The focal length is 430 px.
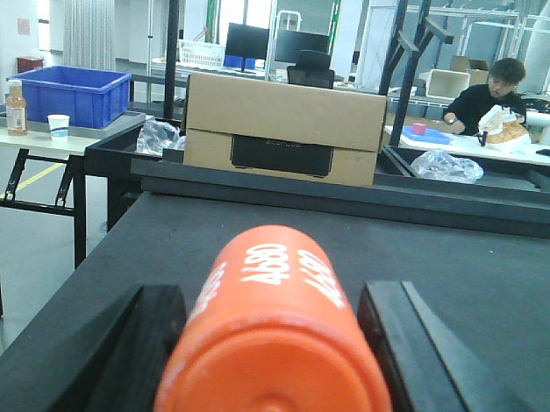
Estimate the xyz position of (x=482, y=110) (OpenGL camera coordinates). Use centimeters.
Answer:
(119.5, 55.0, -252.2)

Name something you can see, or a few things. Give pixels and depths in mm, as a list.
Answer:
- orange cylinder (270,338): 85 mm

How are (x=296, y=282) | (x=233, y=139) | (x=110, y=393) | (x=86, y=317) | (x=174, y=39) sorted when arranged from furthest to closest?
(x=174, y=39) → (x=233, y=139) → (x=86, y=317) → (x=296, y=282) → (x=110, y=393)

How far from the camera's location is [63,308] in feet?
1.97

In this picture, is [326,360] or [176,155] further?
[176,155]

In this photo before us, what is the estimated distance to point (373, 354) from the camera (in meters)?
0.09

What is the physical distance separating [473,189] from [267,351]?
4.192 feet

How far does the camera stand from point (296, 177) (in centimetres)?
102.8

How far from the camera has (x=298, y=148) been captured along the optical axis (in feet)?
3.32

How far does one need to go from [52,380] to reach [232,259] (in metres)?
0.06

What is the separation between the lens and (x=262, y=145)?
3.305 feet

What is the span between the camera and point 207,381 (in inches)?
3.28

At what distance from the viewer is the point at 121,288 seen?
0.66m

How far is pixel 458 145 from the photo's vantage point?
7.046 feet

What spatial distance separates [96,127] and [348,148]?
0.96 m

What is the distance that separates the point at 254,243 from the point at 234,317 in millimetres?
49

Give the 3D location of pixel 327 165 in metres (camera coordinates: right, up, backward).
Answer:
(0.125, 0.097, -1.027)

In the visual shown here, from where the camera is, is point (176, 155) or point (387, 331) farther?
point (176, 155)
